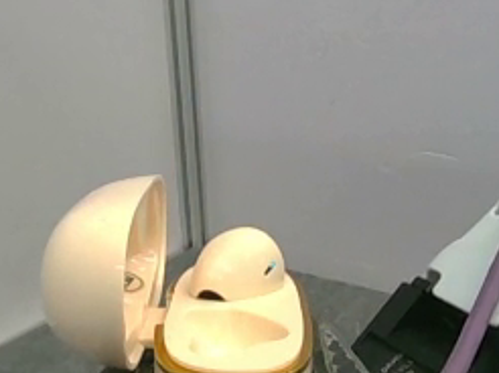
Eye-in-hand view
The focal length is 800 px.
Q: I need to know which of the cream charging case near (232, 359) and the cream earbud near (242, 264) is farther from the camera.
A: The cream earbud
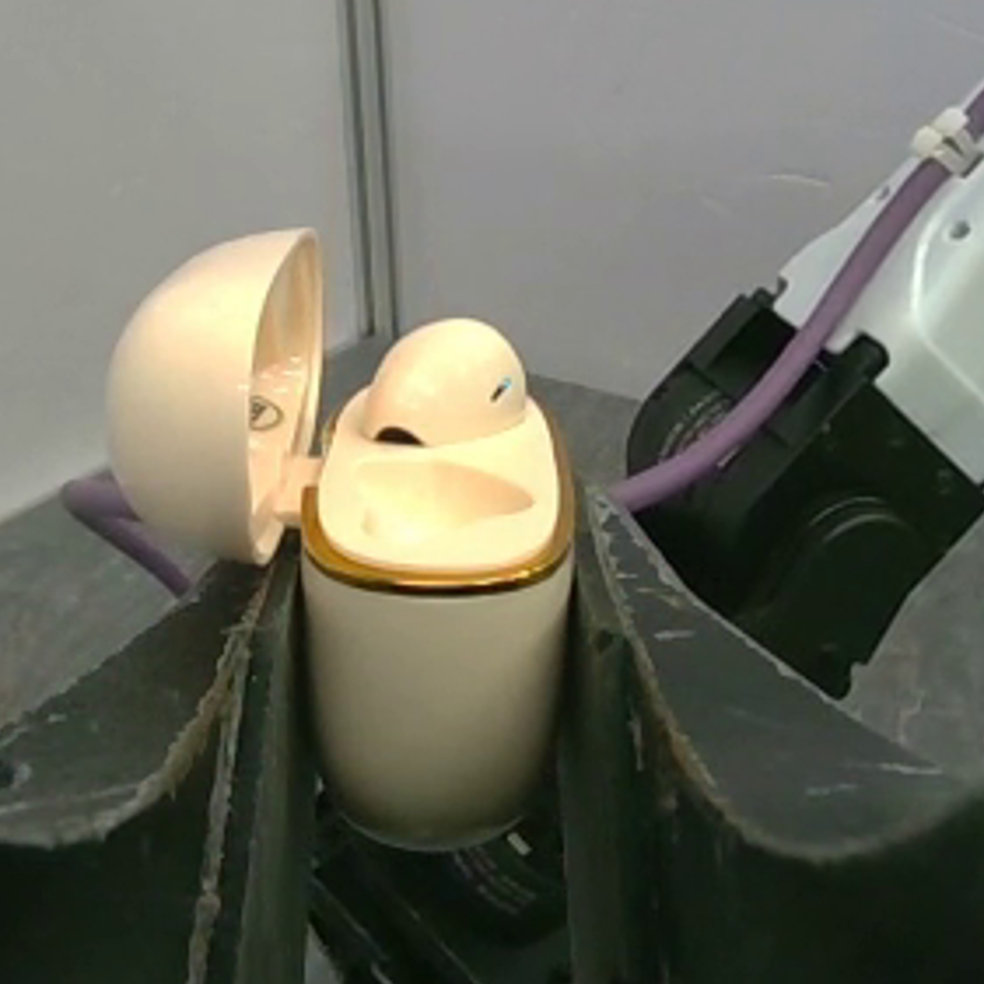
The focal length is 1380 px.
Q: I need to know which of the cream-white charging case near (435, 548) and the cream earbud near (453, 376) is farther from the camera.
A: The cream earbud
